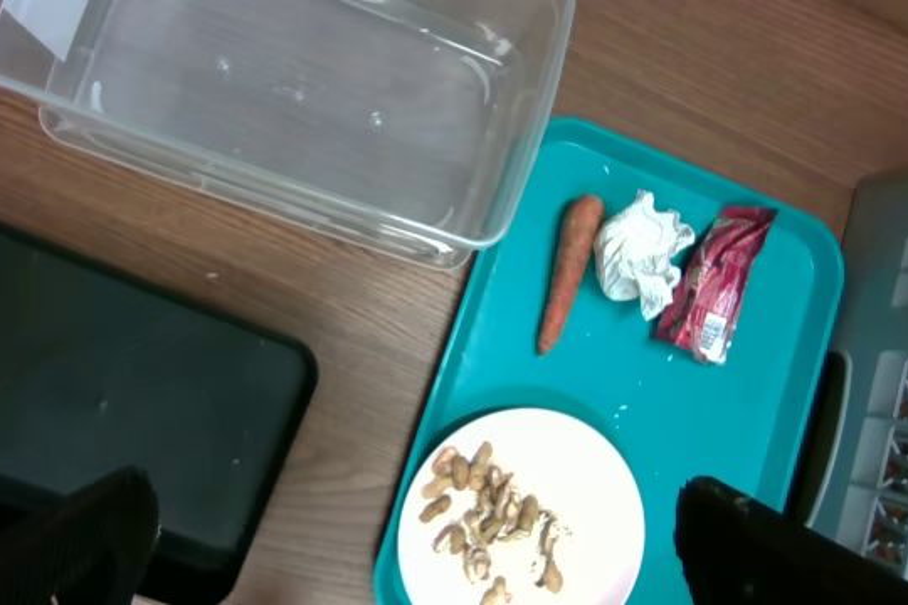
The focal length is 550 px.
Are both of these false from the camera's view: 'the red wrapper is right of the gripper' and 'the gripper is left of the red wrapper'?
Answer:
no
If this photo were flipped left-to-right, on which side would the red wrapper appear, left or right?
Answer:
left
